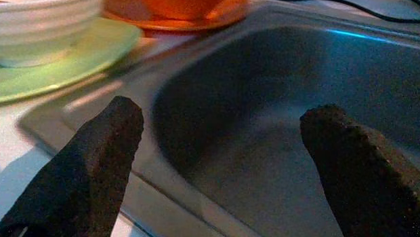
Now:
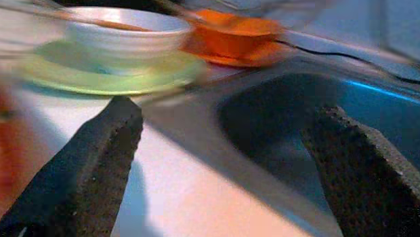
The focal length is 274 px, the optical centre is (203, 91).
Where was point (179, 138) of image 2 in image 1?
hidden
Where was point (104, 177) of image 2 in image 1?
on the gripper
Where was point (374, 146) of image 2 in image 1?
on the gripper
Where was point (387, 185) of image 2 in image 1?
on the gripper
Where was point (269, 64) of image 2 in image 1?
[233, 22]
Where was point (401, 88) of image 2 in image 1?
[393, 31]
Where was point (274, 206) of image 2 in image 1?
out of view
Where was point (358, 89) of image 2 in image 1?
[343, 39]
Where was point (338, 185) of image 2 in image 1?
on the gripper
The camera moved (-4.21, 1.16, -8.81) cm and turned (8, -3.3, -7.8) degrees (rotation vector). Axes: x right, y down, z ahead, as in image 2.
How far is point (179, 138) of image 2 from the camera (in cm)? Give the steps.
In image 1: hidden, so can't triangulate
Estimated depth ≈ 24.5 cm
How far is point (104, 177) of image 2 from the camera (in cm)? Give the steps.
In image 1: it moves with the camera, so can't triangulate
Estimated depth ≈ 6.8 cm
